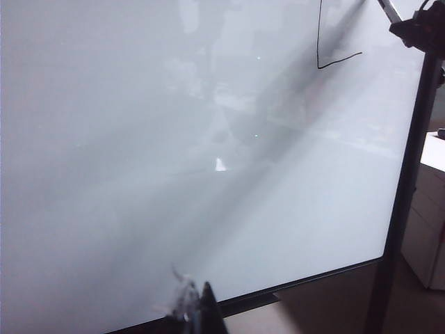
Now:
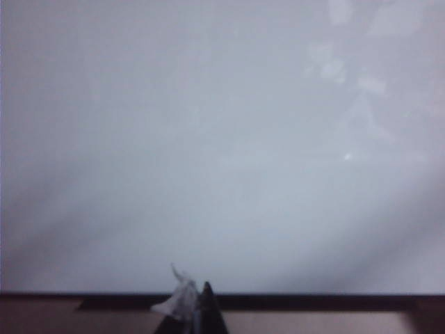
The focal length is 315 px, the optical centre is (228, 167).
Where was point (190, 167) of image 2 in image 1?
[36, 205]
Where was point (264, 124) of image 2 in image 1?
[116, 152]
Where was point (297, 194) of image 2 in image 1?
[160, 215]
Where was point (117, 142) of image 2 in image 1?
out of view
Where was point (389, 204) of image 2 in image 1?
[240, 211]
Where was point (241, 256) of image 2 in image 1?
[110, 289]
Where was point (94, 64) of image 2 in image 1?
out of view
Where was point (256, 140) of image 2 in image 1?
[110, 169]
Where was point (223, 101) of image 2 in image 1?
[67, 132]
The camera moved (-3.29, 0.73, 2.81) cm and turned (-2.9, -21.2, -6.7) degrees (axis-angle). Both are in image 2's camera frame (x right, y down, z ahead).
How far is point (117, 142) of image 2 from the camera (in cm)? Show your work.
Same point in image 1: out of view, so can't triangulate
Depth by eye ≈ 48.0 cm
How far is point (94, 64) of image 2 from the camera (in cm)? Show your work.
Same point in image 1: out of view, so can't triangulate
Depth by eye ≈ 44.4 cm
